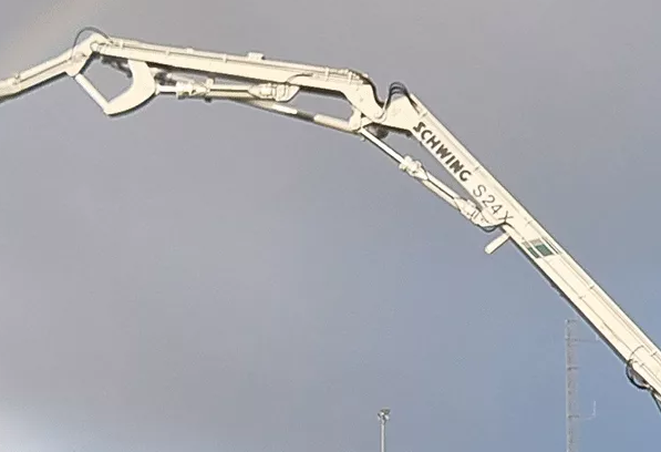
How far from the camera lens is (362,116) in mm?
20238

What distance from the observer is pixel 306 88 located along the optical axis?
20282 millimetres

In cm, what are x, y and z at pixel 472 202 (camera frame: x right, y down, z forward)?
(193, -32, 2002)

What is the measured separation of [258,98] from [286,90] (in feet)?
1.36

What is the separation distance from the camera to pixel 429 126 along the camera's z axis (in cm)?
2023

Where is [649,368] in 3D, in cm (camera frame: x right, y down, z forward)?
(405, 183, 1865)

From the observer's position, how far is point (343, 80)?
20311 millimetres

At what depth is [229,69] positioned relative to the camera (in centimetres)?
1994

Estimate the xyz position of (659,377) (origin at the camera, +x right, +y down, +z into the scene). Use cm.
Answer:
(416, 193, 1859)

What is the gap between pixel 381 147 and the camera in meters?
20.3

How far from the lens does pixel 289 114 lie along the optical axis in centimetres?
2020

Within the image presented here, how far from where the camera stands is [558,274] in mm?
19434

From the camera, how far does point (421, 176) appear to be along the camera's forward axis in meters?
20.1
